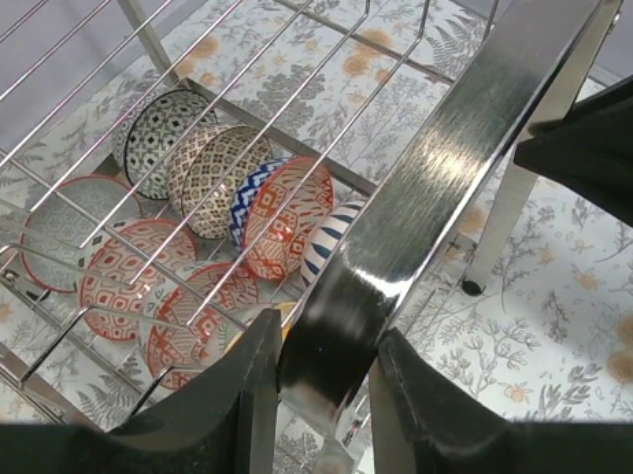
Q: Depth estimate for the point at (x=176, y=174), please.
(A) 0.226 m (B) 0.480 m
A: (B) 0.480 m
Q: The point at (x=415, y=29) — depth?
(A) 1.349 m (B) 0.687 m (C) 0.962 m (D) 1.891 m
A: (B) 0.687 m
Q: distance from camera to the point at (x=617, y=178)?
(A) 0.122 m (B) 0.555 m (C) 0.260 m (D) 1.185 m
A: (C) 0.260 m
